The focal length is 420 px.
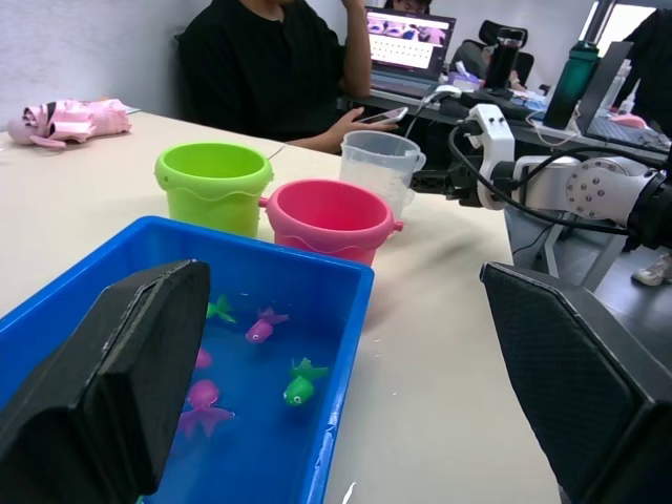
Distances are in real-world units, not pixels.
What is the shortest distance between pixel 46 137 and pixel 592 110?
1.222 metres

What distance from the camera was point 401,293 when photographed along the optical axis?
40.4cm

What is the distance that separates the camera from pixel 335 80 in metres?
1.093

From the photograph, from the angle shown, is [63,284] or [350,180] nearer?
[63,284]

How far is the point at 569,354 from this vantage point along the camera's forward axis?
0.066 meters

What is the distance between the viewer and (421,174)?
0.479 metres

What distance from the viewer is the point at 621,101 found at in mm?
1459

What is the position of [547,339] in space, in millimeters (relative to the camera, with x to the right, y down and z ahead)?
(38, 16, 73)

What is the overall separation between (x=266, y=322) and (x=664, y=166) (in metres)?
0.354

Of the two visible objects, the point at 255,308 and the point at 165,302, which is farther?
the point at 255,308

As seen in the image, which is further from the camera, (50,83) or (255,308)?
(50,83)

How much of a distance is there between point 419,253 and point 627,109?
1.414 meters

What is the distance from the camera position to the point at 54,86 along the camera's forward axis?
2.260 feet

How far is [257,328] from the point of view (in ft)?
1.008

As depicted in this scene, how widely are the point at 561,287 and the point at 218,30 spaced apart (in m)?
0.970

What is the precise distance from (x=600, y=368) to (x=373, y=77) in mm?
1388

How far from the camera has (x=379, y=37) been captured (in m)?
1.363

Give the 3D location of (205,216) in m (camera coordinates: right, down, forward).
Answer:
(-0.120, -0.032, 0.382)

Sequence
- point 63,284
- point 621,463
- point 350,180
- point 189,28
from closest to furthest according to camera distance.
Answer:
point 621,463
point 63,284
point 350,180
point 189,28

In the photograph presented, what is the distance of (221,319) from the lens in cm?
32.2

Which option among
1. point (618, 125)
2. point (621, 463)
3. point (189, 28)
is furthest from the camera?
point (618, 125)

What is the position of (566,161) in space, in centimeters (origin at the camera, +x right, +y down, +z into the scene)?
(21.5, -8.4, 37.7)

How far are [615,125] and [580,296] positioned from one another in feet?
4.687
